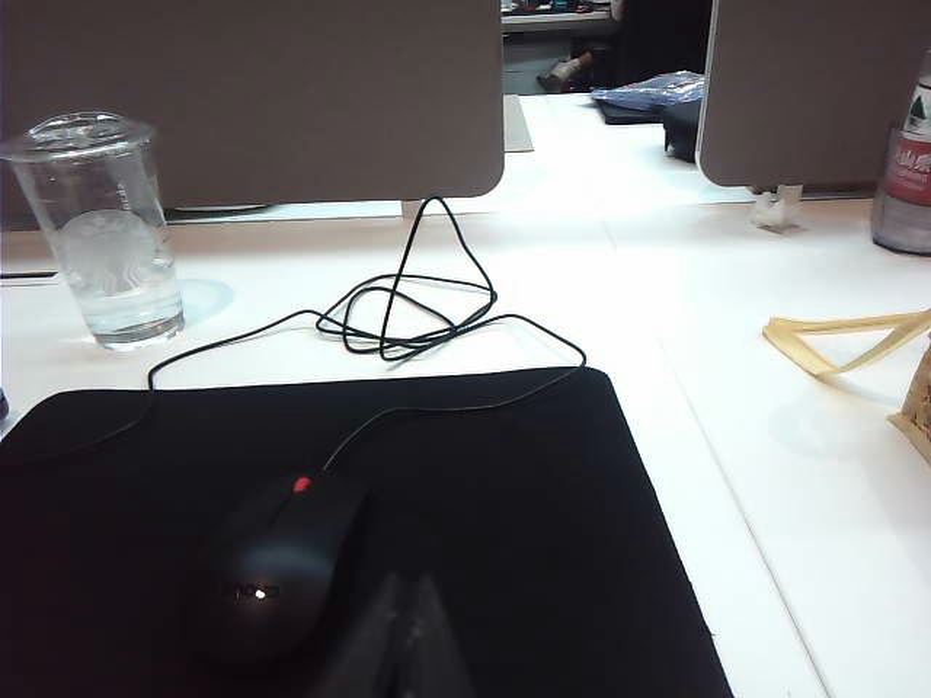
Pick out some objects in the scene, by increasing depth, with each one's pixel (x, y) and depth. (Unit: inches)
1. black computer mouse: [259, 588], 10.0 in
2. black mouse pad: [537, 524], 12.1 in
3. clear plastic cup: [88, 179], 16.3 in
4. clear plastic bag: [659, 92], 43.0 in

